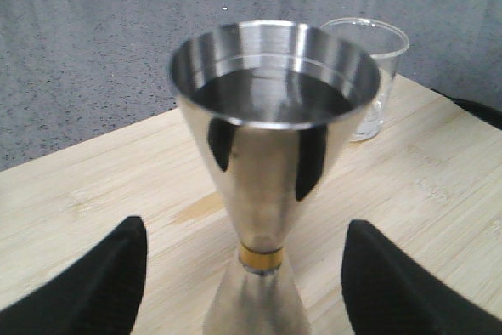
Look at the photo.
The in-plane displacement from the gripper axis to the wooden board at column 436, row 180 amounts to 10 cm to the right and 4 cm down.
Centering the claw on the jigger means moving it 1 cm to the right and 4 cm up.
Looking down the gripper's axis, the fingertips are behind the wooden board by 11 cm.
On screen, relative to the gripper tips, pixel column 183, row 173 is higher.
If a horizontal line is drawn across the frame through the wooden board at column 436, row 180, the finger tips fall below it.
